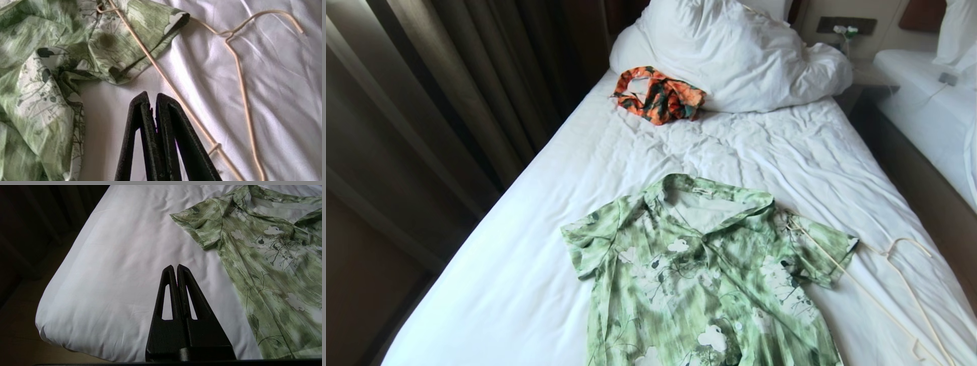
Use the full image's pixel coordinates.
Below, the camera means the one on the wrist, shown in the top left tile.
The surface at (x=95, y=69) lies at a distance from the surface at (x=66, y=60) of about 4 centimeters.
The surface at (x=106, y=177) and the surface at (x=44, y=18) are 29 centimeters apart.
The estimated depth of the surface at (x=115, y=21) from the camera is 48 centimeters.
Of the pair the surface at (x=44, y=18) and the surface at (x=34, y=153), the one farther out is the surface at (x=44, y=18).
